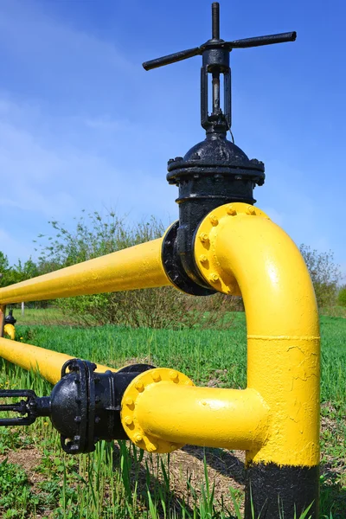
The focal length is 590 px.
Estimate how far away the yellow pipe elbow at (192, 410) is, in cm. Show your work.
Endpoints: (120, 411), (268, 411)
Physical size ≈ 32.2 cm
Size in pixels = 268 - 120 = 148 px
Depth = focal length * physical size / size in pixels = 590 * 32.2 / 148 = 128.4 cm
